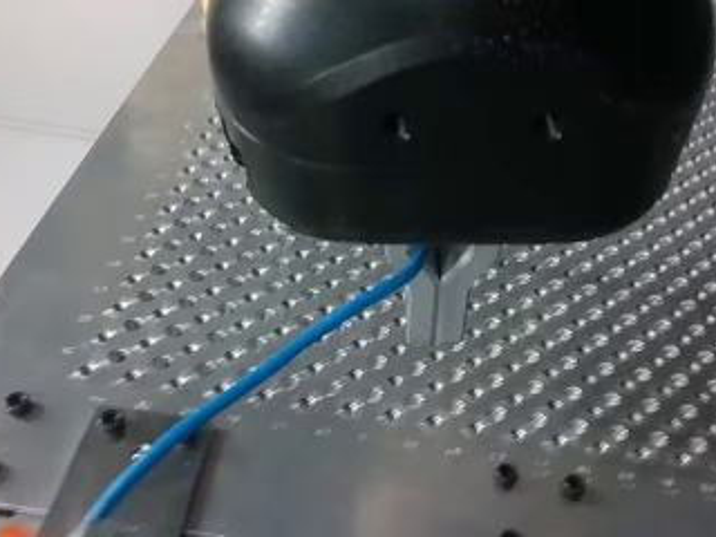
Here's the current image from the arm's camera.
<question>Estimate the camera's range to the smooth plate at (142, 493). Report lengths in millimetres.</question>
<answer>271</answer>
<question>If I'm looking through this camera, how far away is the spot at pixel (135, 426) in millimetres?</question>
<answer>291</answer>
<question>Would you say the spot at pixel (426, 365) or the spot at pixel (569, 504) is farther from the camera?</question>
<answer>spot at pixel (426, 365)</answer>
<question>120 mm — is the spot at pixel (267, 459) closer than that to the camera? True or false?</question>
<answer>False</answer>
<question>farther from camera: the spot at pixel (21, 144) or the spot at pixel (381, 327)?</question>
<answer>spot at pixel (21, 144)</answer>
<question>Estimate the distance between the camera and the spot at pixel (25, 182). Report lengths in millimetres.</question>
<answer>1461</answer>
